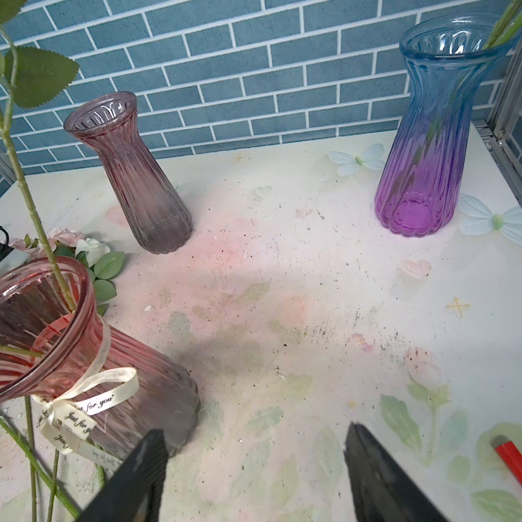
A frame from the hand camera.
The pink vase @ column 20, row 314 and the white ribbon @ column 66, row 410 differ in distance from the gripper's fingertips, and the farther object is the pink vase.
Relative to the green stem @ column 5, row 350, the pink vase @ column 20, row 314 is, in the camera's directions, 0.2 centimeters right, 2.3 centimeters up and 1.0 centimeters forward.
